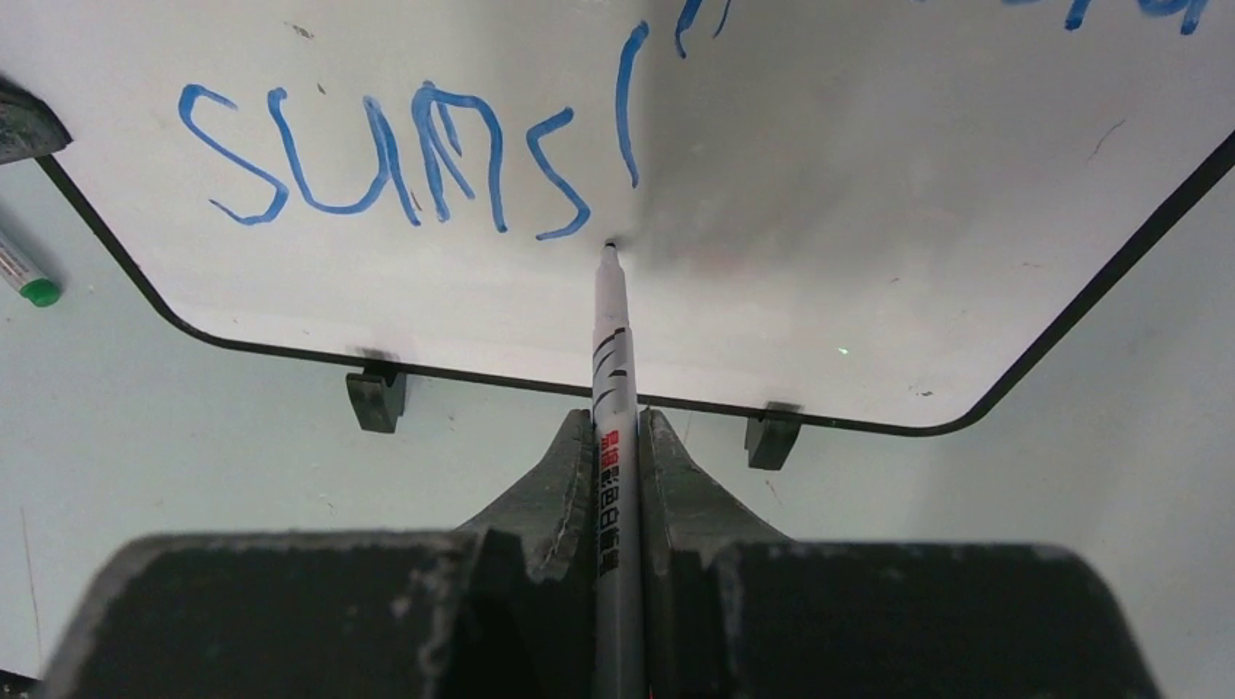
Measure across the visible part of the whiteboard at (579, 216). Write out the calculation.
True span ≈ 29.9 cm
Endpoints: (99, 216), (1170, 216)
Span in pixels = 1170 − 99 = 1071 px
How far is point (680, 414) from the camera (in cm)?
26.3
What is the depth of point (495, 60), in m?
0.140
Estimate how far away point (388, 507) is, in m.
0.265
